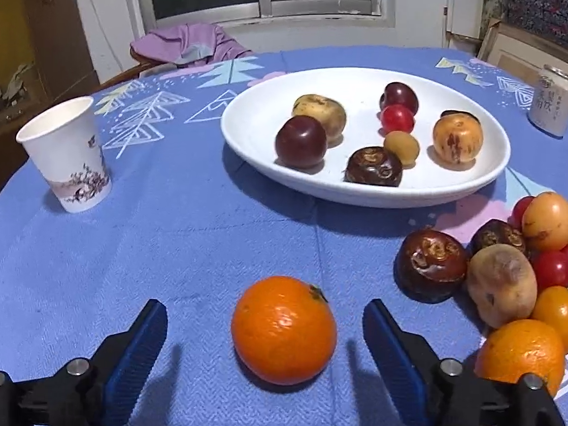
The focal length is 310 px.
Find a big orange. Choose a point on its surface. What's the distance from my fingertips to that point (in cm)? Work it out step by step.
Where the fingertips would meet: pixel (263, 306), depth ≈ 13.1 cm
Big orange: pixel (284, 326), depth ≈ 10.8 cm
Ahead = object depth - fingertip depth = 10.8 - 13.1 = -2.3 cm
Right of the fingertips ≈ 0.7 cm
Down from the fingertips ≈ 0.2 cm
Straight-line distance = sqrt(ahead^2 + right^2 + down^2) = sqrt((-2.3)^2 + 0.7^2 + 0.2^2) = 2.4 cm
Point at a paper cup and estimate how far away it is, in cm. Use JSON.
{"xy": [61, 140], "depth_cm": 19.2}
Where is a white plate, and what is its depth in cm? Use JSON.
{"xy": [258, 113], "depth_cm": 29.5}
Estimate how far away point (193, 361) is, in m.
0.14
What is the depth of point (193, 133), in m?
0.32
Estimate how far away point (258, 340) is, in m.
0.11
